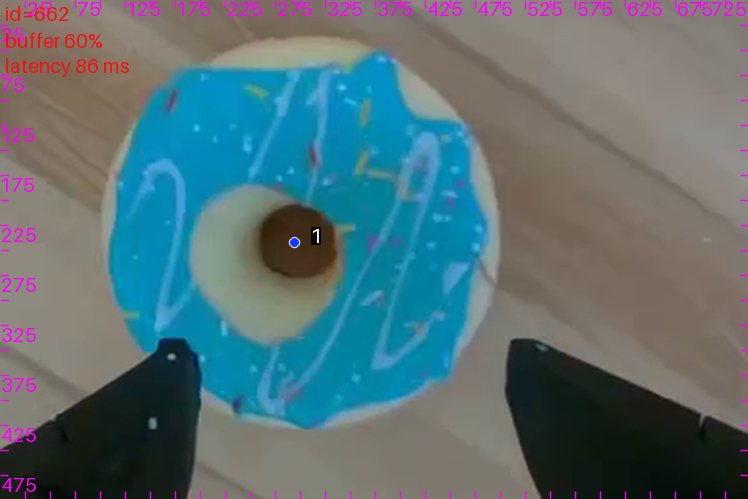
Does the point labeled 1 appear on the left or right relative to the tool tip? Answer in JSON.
{"value": "left"}
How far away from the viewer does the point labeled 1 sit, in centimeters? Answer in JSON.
{"value_cm": 13.1}
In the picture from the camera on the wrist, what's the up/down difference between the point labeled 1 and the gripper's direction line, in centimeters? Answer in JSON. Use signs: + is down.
{"down_cm": -1.3}
